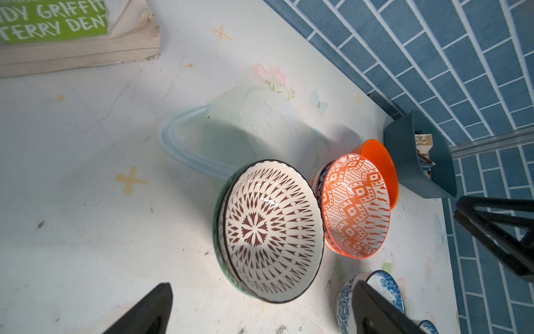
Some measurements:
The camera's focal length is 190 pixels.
Q1. The black-and-white lattice bowl at (271, 231): still ahead of the fingertips after they advance 300 mm in the direction they face? Reply YES or NO.
A1. NO.

Q2. Can you confirm the jaws are lined up with the black-and-white lattice bowl at (271, 231) to within 20 mm? Reply YES or NO.
A2. NO.

Q3. fingertips to the orange-and-white bowl at (355, 205) under 100 mm? Reply YES or NO.
A3. NO.

